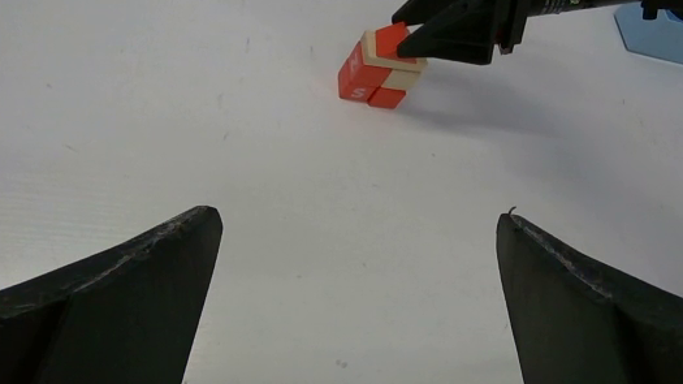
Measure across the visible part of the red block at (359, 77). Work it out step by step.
True size ≈ 3.8 cm
Edge pixels: (343, 64), (374, 90)
Size in pixels = √((374 - 343)² + (90 - 64)²) = 40 px
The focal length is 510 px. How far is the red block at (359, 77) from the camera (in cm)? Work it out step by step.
Distance = focal length × true size / size in pixels = 510 × 3.8 / 40 = 48.5 cm
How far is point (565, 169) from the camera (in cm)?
58.7
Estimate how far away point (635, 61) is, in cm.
74.0
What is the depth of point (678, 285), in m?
0.58
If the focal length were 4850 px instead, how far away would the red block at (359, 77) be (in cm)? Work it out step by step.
Distance = focal length × true size / size in pixels = 4850 × 3.8 / 40 = 460.8 cm
